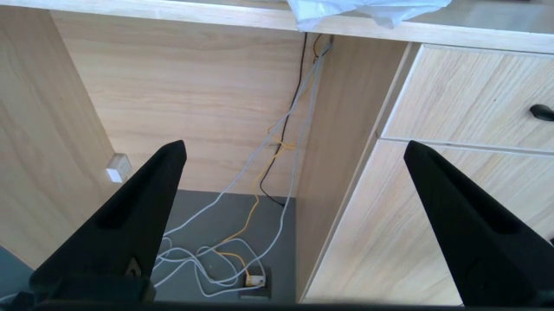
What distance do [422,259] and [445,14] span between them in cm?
48.1

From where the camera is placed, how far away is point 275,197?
124.8cm

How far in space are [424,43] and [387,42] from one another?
0.098 m

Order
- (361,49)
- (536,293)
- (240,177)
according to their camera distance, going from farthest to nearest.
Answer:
(240,177) → (361,49) → (536,293)

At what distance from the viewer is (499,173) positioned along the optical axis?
15.53 inches

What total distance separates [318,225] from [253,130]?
439 millimetres

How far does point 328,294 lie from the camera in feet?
2.516

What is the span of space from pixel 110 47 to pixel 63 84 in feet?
0.556

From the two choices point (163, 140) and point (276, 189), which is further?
point (276, 189)

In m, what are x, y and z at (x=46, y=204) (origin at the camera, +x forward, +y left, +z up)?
(0.803, 0.643, -0.112)

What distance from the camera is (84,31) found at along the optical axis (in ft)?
2.574

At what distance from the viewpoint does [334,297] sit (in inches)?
31.06

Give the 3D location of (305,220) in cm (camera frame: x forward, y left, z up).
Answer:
(89.4, -8.6, -17.6)

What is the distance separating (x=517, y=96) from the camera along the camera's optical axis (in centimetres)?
30.5

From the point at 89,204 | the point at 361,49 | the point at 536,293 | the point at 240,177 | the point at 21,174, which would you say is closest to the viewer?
the point at 536,293

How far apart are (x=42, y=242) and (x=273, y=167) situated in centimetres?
73.9

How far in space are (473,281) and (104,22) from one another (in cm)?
95.1

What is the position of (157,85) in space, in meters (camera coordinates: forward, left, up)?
(0.896, 0.372, 0.244)

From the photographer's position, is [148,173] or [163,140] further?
[163,140]

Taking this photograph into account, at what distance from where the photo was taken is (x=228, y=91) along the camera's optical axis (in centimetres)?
89.8

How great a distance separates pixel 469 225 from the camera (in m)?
0.088

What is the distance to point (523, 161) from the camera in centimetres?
37.6
